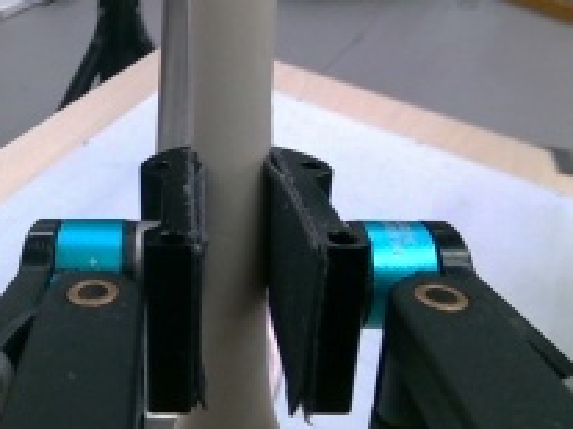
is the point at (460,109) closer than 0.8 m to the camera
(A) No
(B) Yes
A
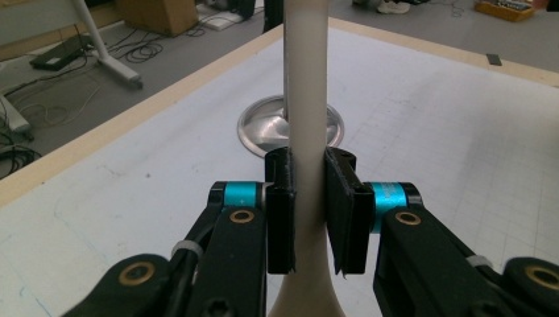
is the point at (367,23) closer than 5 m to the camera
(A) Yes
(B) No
A
